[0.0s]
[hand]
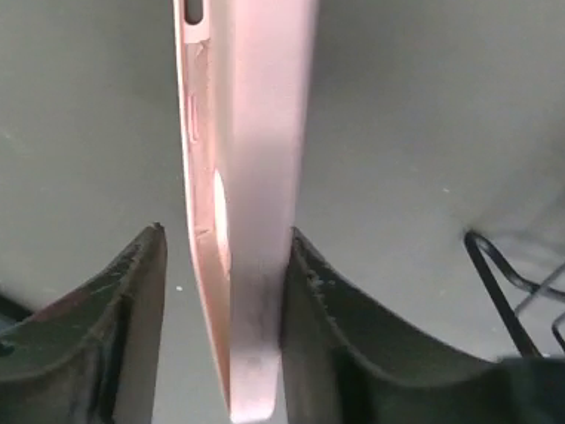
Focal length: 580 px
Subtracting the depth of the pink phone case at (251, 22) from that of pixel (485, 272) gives 14.3 cm.
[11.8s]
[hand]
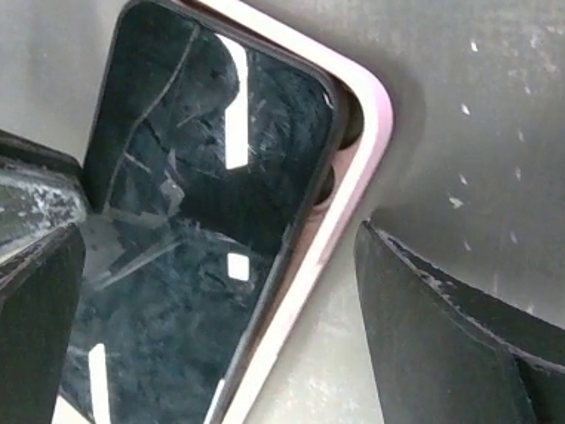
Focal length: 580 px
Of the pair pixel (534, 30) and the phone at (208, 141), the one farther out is the phone at (208, 141).
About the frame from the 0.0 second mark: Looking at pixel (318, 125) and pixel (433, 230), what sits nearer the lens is pixel (318, 125).
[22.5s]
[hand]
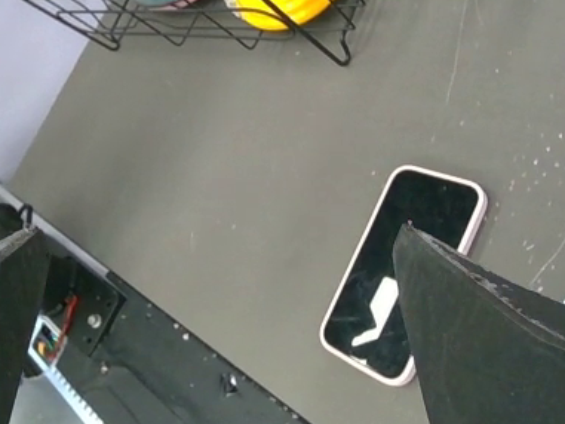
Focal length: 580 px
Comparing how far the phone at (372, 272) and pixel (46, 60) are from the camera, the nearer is the phone at (372, 272).
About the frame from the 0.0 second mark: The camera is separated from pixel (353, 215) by 22.4 cm.
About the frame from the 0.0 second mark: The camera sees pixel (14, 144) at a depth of 17.1 cm.
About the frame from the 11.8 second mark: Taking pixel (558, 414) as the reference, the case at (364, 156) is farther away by 7.4 cm.
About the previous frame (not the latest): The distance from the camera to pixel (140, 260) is 17.2 cm.
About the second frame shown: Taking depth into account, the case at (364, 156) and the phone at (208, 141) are 4.0 cm apart.
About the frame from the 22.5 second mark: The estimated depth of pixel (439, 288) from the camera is 12.4 cm.
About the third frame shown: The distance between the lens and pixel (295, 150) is 53.3 cm.
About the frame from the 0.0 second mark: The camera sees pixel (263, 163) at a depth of 10.1 cm.
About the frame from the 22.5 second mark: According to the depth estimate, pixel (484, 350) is 10.4 cm from the camera.
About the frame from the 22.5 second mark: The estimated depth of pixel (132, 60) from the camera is 73.9 cm.
